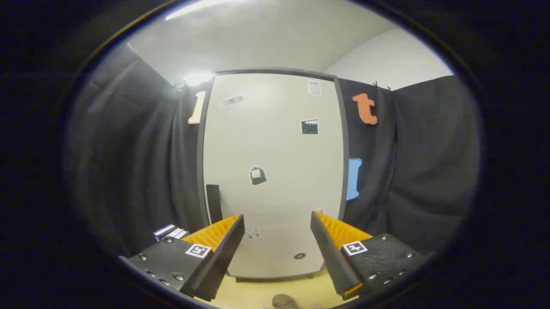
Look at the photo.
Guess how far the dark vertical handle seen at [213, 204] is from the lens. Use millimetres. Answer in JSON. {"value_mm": 311}
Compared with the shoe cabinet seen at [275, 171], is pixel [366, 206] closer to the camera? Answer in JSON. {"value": false}
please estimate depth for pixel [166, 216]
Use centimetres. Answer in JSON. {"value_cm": 64.9}
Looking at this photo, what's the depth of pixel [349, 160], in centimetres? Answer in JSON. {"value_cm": 74.8}
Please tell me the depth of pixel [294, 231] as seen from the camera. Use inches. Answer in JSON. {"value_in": 14.5}
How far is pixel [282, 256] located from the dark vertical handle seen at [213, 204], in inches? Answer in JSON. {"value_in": 11.9}
